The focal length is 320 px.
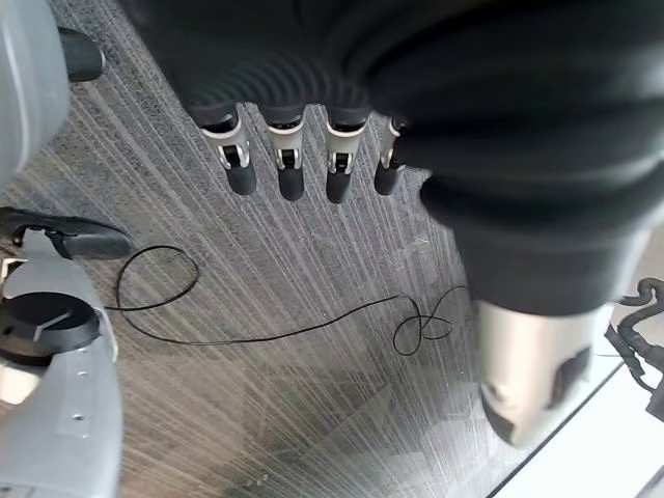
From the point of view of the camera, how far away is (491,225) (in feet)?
0.19

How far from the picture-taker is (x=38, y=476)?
0.20 metres

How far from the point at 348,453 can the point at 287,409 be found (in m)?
0.54

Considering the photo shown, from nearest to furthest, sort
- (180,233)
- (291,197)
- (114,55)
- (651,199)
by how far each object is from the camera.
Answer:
1. (651,199)
2. (291,197)
3. (114,55)
4. (180,233)

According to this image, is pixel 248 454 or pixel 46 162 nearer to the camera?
pixel 46 162

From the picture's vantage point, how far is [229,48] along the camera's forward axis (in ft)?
0.22

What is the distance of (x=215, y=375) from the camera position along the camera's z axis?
0.89 metres

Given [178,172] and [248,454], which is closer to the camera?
[178,172]

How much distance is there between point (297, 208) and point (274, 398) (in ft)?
2.10

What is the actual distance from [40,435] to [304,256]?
65.8 cm

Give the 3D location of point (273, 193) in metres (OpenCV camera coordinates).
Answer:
(-0.148, -0.170, 0.735)

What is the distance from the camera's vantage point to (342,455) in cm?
144.2

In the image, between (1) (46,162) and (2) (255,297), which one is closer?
(1) (46,162)

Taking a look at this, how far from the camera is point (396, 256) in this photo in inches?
40.56

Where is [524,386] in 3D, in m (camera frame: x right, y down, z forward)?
(0.035, 0.022, 0.062)

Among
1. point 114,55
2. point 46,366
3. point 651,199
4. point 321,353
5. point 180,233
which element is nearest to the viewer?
point 651,199

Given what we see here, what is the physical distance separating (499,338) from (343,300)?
943 mm

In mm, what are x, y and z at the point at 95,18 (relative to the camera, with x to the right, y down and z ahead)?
(-356, -368, 470)

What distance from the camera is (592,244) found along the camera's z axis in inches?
2.10

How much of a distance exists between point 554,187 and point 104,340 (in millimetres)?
410

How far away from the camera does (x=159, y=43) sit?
6.9 cm

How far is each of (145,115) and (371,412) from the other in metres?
1.30

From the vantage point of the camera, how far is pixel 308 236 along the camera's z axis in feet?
2.73
